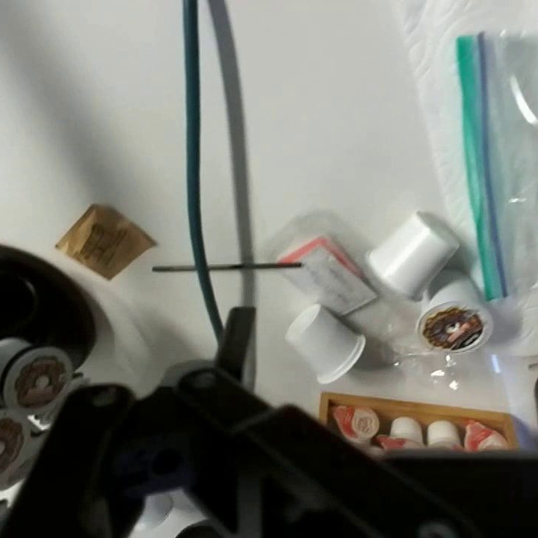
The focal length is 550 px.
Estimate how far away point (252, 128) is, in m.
0.35
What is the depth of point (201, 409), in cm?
10.6
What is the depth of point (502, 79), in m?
0.32
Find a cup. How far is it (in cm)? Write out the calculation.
Location: (329, 346)
Edge pixels: (298, 315), (350, 368)
Span in pixels = √((350 - 298)² + (368 - 315)²) = 74 px
Real span ≈ 5.7 cm
Distance = focal length × real span / span in pixels = 550 × 5.7 / 74 = 42.4 cm
